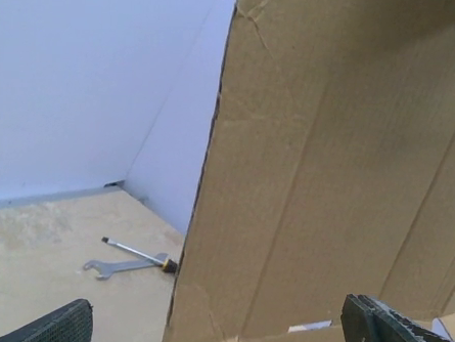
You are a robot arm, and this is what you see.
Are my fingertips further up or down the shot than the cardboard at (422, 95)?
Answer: down
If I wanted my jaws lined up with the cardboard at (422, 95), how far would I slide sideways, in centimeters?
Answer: 8 cm right
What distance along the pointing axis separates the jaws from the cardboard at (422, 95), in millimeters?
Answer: 86 mm
